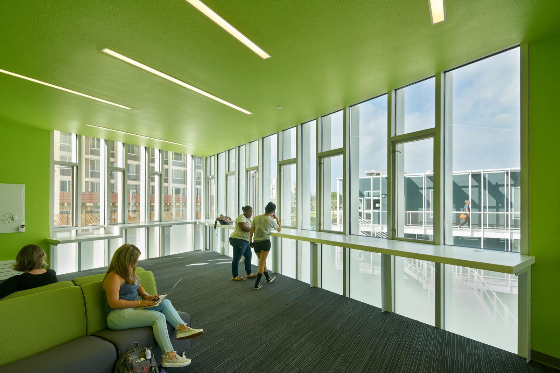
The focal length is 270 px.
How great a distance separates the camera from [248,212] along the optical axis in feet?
18.1

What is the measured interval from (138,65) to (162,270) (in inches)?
186

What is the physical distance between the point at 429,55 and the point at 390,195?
192 centimetres

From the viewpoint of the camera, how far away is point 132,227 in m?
7.38

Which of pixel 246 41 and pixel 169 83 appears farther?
pixel 169 83

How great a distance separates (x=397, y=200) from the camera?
4.01 meters

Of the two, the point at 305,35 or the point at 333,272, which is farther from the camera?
the point at 333,272

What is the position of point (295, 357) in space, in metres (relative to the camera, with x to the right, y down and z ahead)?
(0.15, 1.72, 2.72)

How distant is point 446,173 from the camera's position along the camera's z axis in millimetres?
3514

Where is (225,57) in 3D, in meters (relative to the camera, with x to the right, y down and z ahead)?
(-0.60, -1.43, 2.97)

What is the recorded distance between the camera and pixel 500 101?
10.1 feet

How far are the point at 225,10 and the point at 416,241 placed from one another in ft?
11.8

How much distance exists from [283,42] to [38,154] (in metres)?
6.27

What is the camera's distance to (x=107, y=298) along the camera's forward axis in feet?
7.55

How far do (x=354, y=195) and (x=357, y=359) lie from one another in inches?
102

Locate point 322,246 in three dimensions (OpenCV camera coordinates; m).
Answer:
(0.79, 1.13, 5.08)

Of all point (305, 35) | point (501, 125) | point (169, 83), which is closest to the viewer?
point (305, 35)

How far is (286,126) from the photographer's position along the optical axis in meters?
5.89

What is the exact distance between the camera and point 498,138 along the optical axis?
309 cm

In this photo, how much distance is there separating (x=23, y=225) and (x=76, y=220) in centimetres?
105

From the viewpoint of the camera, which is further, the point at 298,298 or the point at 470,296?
the point at 298,298

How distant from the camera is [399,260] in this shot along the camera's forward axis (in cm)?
390

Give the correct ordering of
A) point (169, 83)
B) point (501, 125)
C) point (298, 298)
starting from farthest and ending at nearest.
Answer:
point (298, 298), point (169, 83), point (501, 125)
